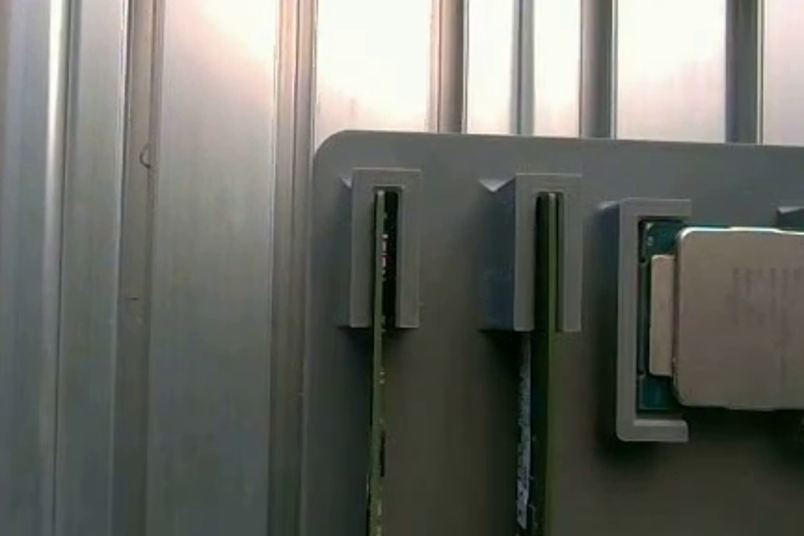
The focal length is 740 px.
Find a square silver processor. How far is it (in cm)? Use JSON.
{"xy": [752, 287], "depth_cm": 17.2}
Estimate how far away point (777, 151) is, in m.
0.189
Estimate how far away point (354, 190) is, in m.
0.163
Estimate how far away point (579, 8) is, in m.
0.195
